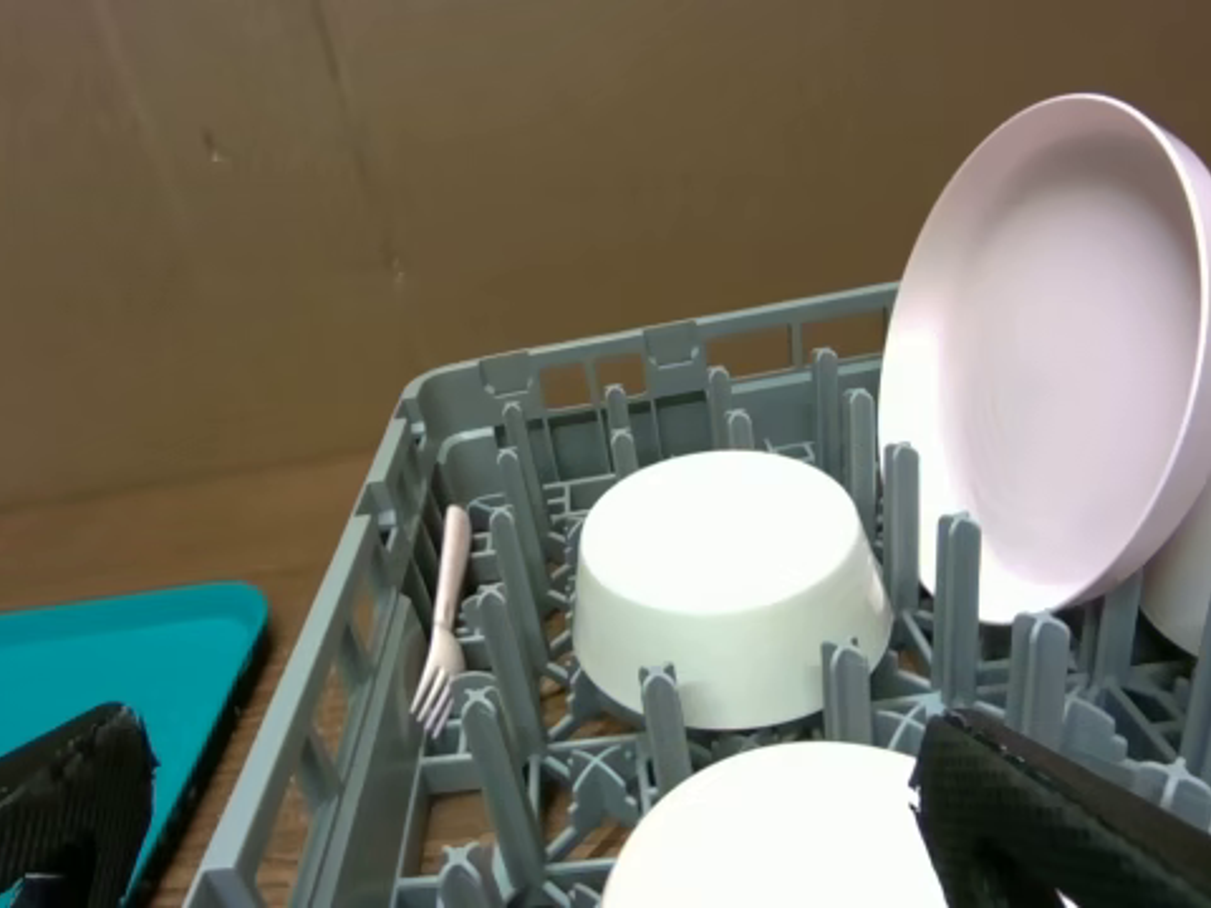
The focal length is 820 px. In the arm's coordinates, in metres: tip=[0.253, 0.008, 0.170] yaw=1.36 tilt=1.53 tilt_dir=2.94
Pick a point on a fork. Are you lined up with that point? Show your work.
Fork: at (445, 629)
Going straight down, the gripper lands: below the picture
Gap right in the picture: about -0.074 m
Gap up in the picture: about 0.228 m
Picture right, in the arm's axes = (cos(yaw), sin(yaw)) = (cos(1.36), sin(1.36)) = (0.209, 0.978)
Picture up, in the arm's axes = (-sin(yaw), cos(yaw)) = (-0.978, 0.209)
Move = gap right * picture right + gap up * picture up = -0.074 * (0.209, 0.978) + 0.228 * (-0.978, 0.209) = (-0.238, -0.025) m
Target = tip + move = (0.253, 0.008) + (-0.238, -0.025) = (0.015, -0.017) m
Distance to move = sqrt((-0.238)^2 + (-0.025)^2) = 0.239 m
Lined up (within 0.02 m)? 0.239 >= 0.02, so no
